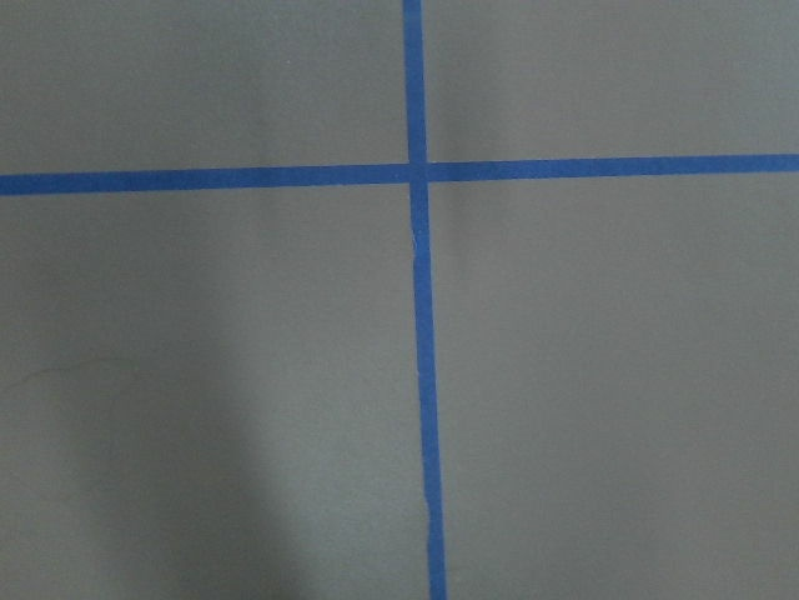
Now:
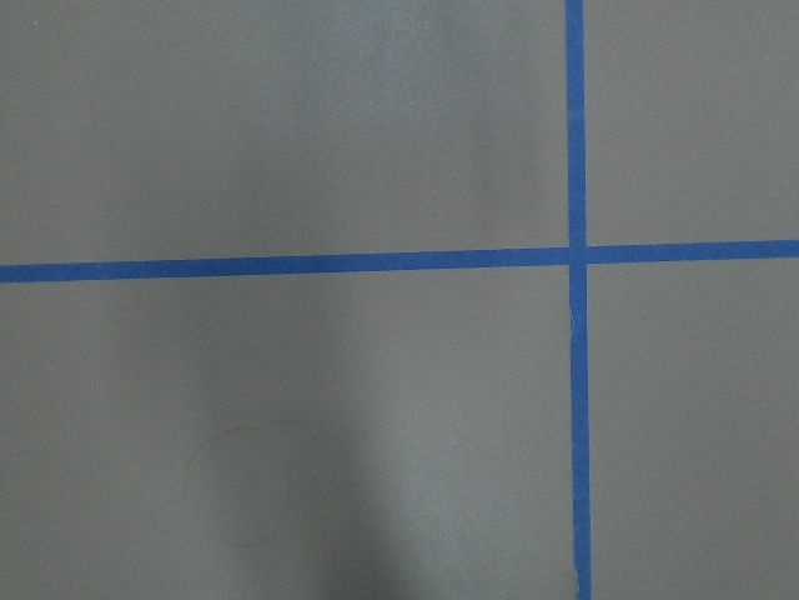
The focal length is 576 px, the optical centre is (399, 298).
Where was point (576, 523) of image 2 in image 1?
[424, 455]
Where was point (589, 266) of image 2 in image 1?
[430, 185]
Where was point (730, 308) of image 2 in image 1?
[575, 227]
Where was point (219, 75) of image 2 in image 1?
out of view
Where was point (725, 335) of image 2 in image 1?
[571, 255]
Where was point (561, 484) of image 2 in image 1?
[407, 416]
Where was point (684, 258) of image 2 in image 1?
[528, 175]
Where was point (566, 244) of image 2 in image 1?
[406, 160]
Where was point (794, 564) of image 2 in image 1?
[640, 482]
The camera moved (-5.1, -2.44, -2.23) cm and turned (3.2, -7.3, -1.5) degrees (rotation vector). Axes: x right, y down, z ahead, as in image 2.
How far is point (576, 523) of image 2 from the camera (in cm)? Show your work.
Match in image 1: (424, 455)
Lens distortion: small
With the camera's turn undone = (424, 455) rotated by (-3.2, 7.3, 1.5) degrees = (495, 494)
Shift in x = 495 − 576 = -81 px
Pixels from centre = 495 − 399 = 96 px
Depth = (focal length × move right − pixels from centre × move ahead) / shift = (576 × (-5.1) − 96 × (-2.23)) / (-81) = (-2937.6 − (-214.08)) / (-81) = -2723.52 / (-81) = 33.6 cm
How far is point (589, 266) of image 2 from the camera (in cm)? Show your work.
Match in image 1: (430, 185)
Lens distortion: small
With the camera's turn undone = (430, 185) rotated by (-3.2, 7.3, 1.5) degrees = (506, 218)
Shift in x = 506 − 589 = -83 px
Pixels from centre = 506 − 399 = 107 px
Depth = (focal length × move right − pixels from centre × move ahead) / shift = (576 × (-5.1) − 107 × (-2.23)) / (-83) = (-2937.6 − (-238.61)) / (-83) = -2698.99 / (-83) = 32.5 cm
